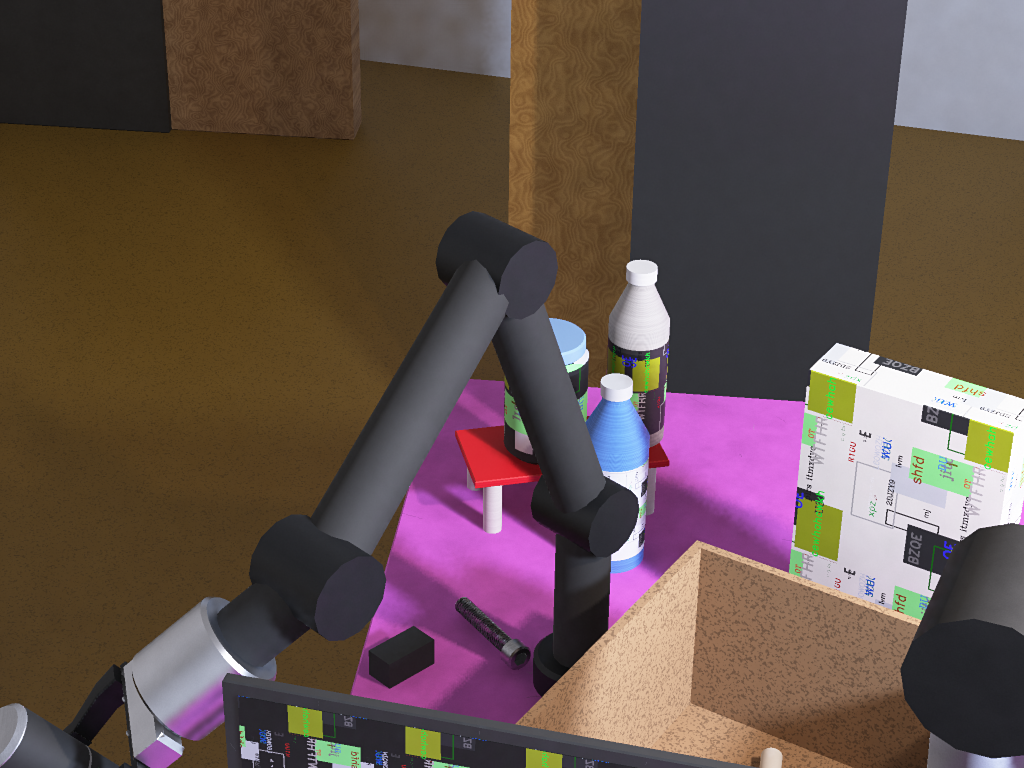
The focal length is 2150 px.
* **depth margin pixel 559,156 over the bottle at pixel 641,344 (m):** 1.14
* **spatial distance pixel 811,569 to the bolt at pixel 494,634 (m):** 0.29
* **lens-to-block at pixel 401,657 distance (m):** 1.92
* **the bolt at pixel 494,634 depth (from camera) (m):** 1.96
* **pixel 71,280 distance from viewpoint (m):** 4.24
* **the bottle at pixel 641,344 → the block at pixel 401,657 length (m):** 0.40
